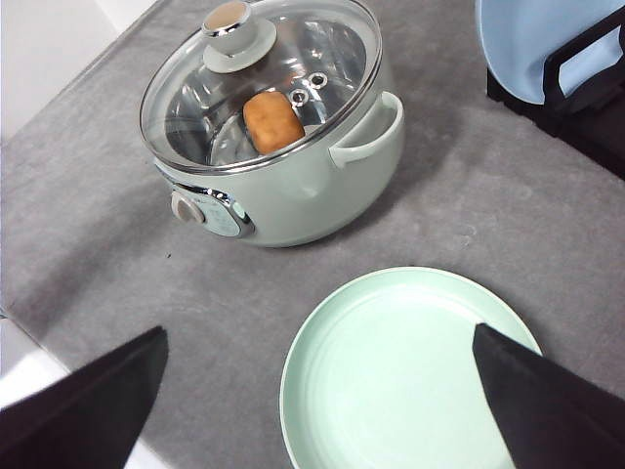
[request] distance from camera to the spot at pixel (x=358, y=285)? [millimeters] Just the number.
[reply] 391
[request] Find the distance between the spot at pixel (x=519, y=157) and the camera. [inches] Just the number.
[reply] 17.3
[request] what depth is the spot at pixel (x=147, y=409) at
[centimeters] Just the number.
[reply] 10.1
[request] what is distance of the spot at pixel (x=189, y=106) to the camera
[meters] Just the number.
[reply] 0.475
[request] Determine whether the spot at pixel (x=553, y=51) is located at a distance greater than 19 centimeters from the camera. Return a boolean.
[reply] true
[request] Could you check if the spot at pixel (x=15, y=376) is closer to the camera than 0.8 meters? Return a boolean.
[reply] true
